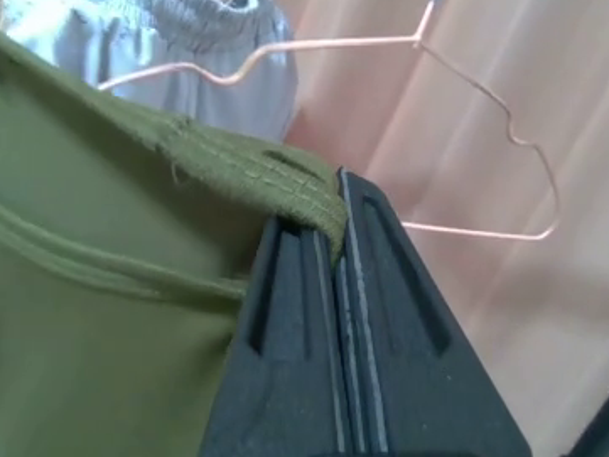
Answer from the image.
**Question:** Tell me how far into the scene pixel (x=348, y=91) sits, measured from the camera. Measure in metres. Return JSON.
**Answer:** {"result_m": 0.574}

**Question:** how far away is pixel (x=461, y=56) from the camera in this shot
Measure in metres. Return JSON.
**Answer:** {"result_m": 0.528}

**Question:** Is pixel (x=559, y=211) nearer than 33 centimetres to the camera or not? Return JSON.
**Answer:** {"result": false}

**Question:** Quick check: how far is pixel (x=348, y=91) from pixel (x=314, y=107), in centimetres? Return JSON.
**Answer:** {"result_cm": 4.1}

